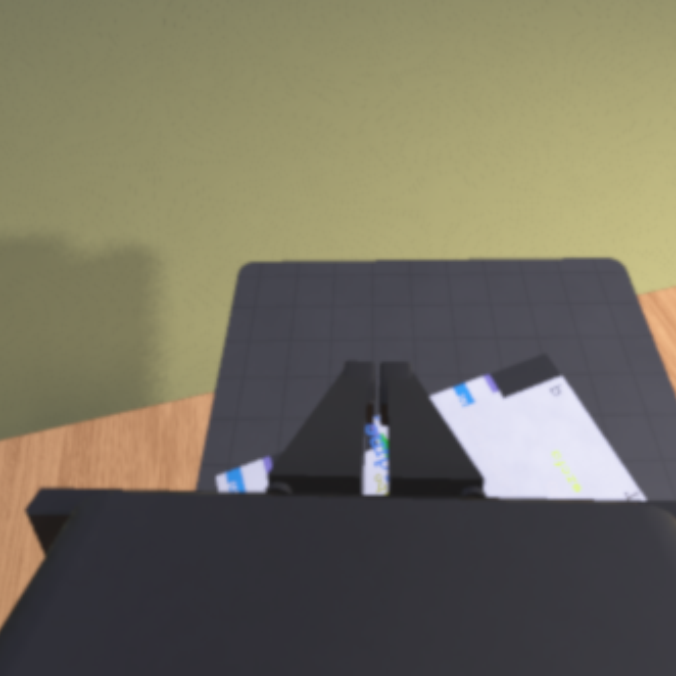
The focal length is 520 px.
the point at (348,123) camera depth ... 1.75 meters.
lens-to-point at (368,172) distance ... 1.61 meters.
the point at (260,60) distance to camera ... 2.00 meters.
